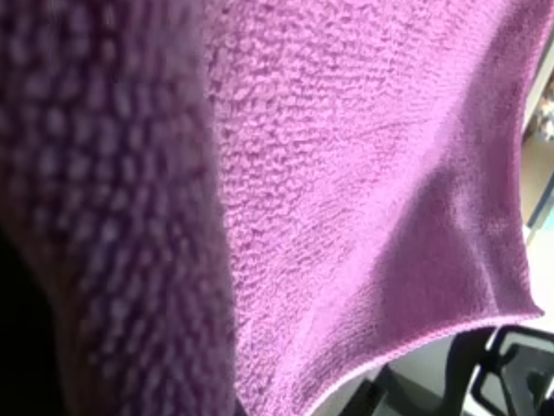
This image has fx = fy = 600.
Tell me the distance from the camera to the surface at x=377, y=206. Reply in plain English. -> The distance between the lens and the surface at x=377, y=206 is 0.190 m.
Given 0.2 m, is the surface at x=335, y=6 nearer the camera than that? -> yes
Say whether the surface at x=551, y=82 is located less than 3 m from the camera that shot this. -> yes
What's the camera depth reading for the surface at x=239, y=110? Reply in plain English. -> The estimated depth of the surface at x=239, y=110 from the camera is 0.086 m.
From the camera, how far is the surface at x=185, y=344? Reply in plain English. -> Seen from the camera, the surface at x=185, y=344 lies at a depth of 0.063 m.
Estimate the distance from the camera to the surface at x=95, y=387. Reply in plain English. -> From the lens, the surface at x=95, y=387 is about 0.060 m away.
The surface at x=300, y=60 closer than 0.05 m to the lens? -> no
